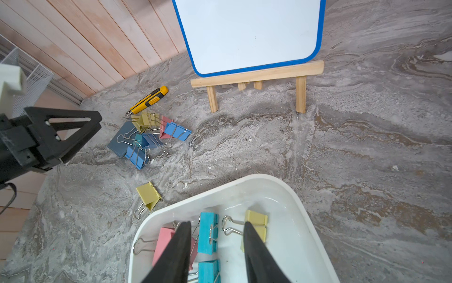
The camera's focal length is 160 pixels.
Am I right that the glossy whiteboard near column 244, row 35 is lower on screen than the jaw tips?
No.
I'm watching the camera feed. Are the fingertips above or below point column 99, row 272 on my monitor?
Above.
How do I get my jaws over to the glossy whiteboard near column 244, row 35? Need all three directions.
Right by 1.6 inches; up by 4.4 inches; forward by 9.0 inches.
